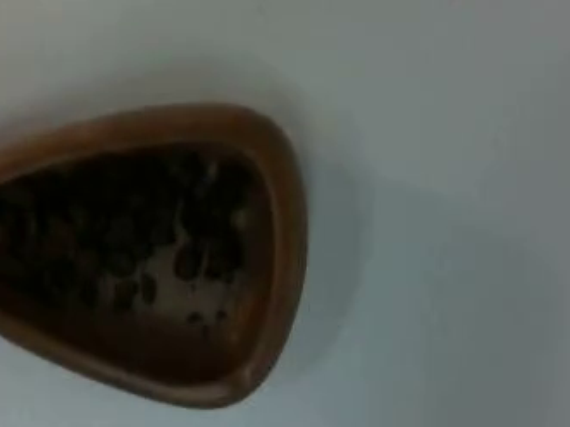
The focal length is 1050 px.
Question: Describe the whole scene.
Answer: A brown container with rounded corners sits on a plain pale surface, partly cut off by the edge of the photo. Many small dark pieces lie inside it. The picture is dim and blurry, with soft shadows on the surface.

Question: what depth is the spot at pixel x=343, y=28 at
Answer: Approximately 276 millimeters

Question: Estimate depth: the spot at pixel x=403, y=62.
Answer: Approximately 277 millimeters

Question: What depth would a depth sensor at the camera report for the spot at x=288, y=245?
Answer: Approximately 257 millimeters

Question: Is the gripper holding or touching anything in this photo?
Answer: No gripper fingers are visible, and nothing can be seen being held.

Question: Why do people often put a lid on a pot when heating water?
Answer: A lid traps heat and steam, so the water boils faster.

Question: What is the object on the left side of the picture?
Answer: It is a brown, rounded-triangular bowl or dish with small dark pieces inside.

